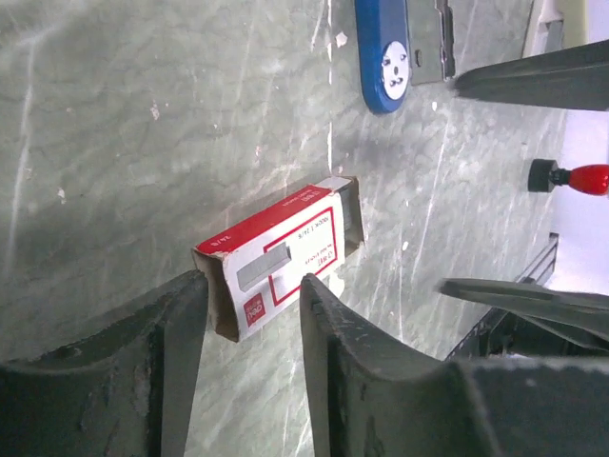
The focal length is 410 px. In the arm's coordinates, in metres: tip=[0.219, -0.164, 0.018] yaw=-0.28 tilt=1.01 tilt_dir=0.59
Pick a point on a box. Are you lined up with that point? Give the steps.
Box: at (293, 240)
Going straight down, the gripper lands at: (250, 279)
Offset right in the image ≈ 0.023 m
Offset up in the image ≈ 0.011 m
Image right, in the arm's axes = (cos(yaw), sin(yaw)) = (cos(-0.28), sin(-0.28)) = (0.961, -0.276)
Image up, in the arm's axes = (-sin(yaw), cos(yaw)) = (0.276, 0.961)
Move = offset right × image right + offset up × image up = 0.023 × (0.961, -0.276) + 0.011 × (0.276, 0.961) = (0.025, 0.004) m
Goal = tip + move = (0.219, -0.164) + (0.025, 0.004) = (0.244, -0.160) m
Length of the move = √(0.025² + 0.004²) = 0.025 m
Lined up (within 0.02 m)? 0.025 ≥ 0.02, so no
